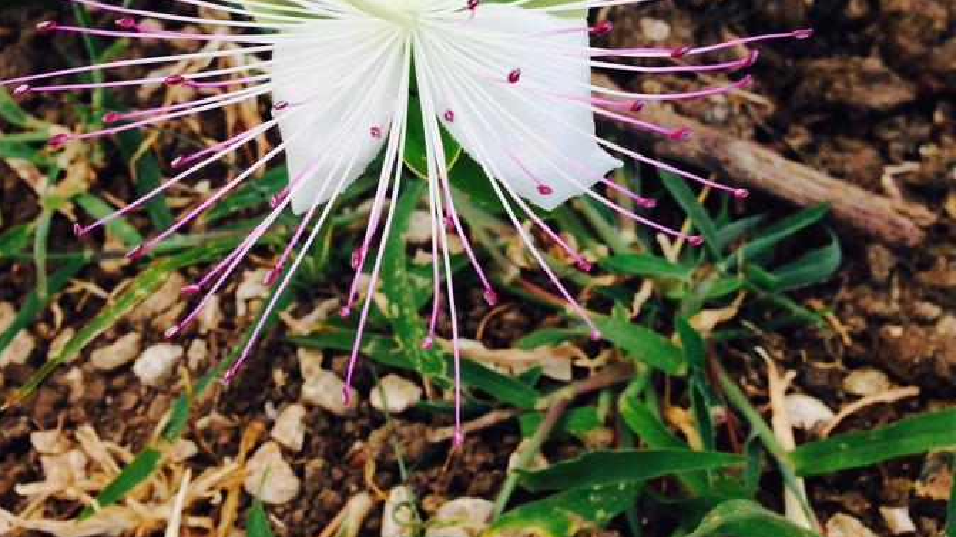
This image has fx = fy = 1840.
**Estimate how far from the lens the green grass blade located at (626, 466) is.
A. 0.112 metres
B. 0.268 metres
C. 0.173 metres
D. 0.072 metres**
C.

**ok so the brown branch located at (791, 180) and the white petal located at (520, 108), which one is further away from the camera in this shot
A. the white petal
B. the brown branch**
B.

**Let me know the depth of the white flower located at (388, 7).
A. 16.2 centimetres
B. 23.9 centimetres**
A.

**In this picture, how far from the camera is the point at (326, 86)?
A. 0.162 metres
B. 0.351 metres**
A.

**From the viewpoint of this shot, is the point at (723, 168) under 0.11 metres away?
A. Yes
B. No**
B.

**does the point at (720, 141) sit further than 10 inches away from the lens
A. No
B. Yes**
A.

